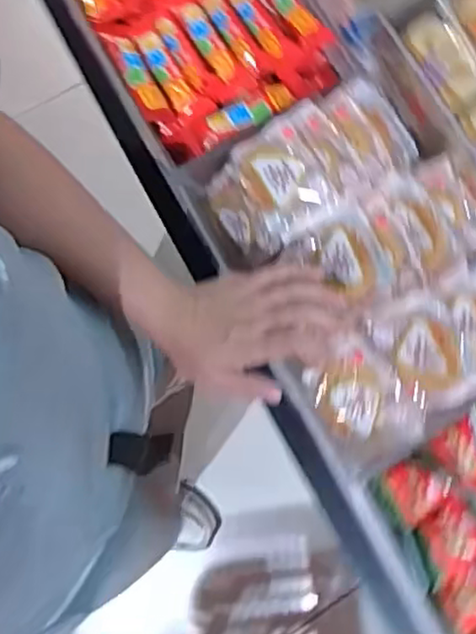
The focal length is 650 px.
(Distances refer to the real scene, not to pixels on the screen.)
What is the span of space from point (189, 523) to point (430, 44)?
1.104 metres

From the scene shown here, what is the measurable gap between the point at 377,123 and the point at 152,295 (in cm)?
24.2

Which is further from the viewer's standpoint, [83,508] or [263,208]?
[263,208]

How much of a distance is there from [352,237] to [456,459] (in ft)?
0.677

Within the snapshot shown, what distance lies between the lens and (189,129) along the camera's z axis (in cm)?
58.6

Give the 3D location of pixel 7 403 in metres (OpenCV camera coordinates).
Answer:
(-0.090, 0.030, 0.286)

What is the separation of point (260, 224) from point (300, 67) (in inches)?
6.70

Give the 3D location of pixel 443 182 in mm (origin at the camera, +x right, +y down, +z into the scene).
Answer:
(176, -116, 523)

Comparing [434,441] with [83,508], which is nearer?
[83,508]

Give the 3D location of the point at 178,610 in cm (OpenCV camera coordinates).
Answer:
(-10.1, 53.8, 141.9)

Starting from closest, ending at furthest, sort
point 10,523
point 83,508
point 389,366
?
point 10,523 → point 83,508 → point 389,366

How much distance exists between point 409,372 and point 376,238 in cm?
11.5

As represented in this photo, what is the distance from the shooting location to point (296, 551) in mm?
1409

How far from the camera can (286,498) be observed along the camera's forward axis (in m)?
1.406

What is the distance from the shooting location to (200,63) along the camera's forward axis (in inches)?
23.53

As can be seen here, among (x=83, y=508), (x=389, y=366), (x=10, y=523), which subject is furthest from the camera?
(x=389, y=366)

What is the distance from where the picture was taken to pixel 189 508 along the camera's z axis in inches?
54.82

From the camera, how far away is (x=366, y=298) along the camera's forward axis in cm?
54.6

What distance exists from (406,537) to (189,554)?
91.1 centimetres

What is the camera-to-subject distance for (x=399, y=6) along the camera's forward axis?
0.502 metres

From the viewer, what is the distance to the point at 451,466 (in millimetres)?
568

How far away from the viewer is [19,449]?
1.009ft
